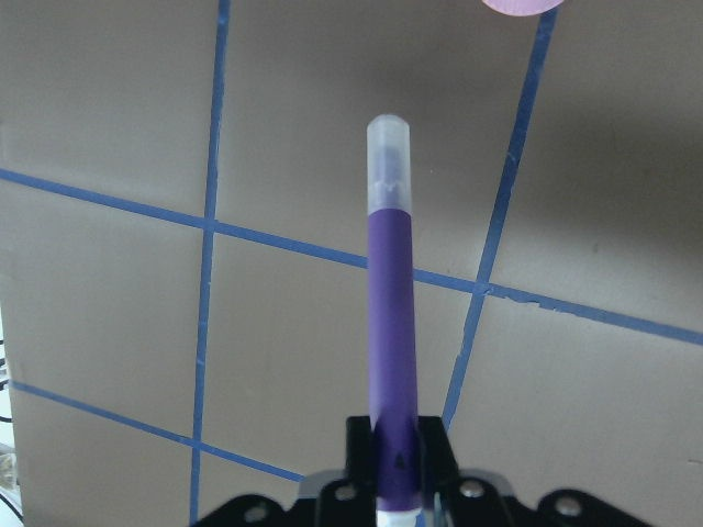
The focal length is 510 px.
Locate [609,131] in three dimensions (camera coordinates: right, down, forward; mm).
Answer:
(174, -91, 349)

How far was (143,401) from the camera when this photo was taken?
532 mm

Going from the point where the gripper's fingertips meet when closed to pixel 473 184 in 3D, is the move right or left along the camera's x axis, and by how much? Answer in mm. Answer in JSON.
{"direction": "right", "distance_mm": 77}

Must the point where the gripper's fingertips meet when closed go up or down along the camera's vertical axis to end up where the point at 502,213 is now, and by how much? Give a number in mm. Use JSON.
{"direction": "up", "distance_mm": 96}

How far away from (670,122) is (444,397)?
27.1 centimetres

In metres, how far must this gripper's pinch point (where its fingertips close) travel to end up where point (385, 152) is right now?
0.11

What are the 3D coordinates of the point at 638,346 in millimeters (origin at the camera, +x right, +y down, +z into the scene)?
(216, 64, 387)

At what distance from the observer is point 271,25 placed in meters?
0.39

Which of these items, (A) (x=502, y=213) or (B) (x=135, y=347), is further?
(B) (x=135, y=347)

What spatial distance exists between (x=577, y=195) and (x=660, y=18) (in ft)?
0.40

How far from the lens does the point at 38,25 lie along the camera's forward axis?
43.5 centimetres

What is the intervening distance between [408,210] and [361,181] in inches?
8.71

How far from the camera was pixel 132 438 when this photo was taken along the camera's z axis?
0.55 meters

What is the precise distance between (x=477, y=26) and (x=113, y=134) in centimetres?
31.7

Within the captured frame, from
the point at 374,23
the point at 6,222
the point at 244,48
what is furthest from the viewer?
the point at 6,222

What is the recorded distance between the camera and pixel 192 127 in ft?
1.40

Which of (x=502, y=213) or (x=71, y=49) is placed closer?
(x=502, y=213)

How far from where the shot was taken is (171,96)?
423 mm

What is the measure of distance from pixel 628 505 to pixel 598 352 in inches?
5.72

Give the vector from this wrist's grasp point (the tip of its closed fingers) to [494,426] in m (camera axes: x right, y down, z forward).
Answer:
(0.108, 0.083, 0.278)

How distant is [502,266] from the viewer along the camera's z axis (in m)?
0.40

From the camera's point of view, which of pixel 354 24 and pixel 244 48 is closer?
pixel 354 24

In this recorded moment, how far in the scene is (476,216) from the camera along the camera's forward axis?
39.0cm

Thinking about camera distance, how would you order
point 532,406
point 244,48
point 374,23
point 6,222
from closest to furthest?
1. point 374,23
2. point 244,48
3. point 532,406
4. point 6,222

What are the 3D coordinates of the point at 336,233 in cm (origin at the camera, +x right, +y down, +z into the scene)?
(-1.6, -2.4, 42.2)

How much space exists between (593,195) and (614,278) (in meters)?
0.07

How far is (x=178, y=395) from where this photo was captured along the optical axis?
1.701 ft
